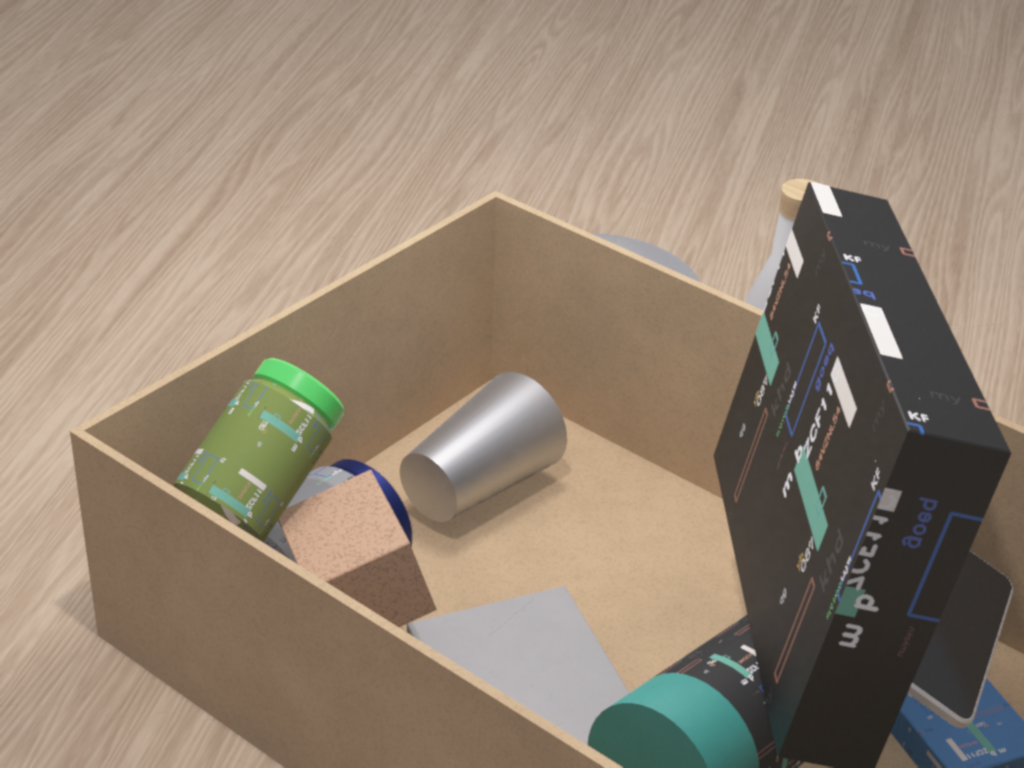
Operator: Which sits further from the lens, the cup at (485, 448) or the spot at pixel (479, 195)?
Robot: the spot at pixel (479, 195)
Operator: Which sits in front relative to the camera, the spot at pixel (342, 457) or the jar at (262, 447)?
Robot: the jar at (262, 447)
Operator: What's the depth of the box at (359, 549) in this frame? I need it in cm. No need to be exact.
Robot: 110 centimetres
Operator: How far off is the spot at pixel (794, 340) from whoever took this picture? I need it in cm. No need to be exact.
Robot: 109 centimetres
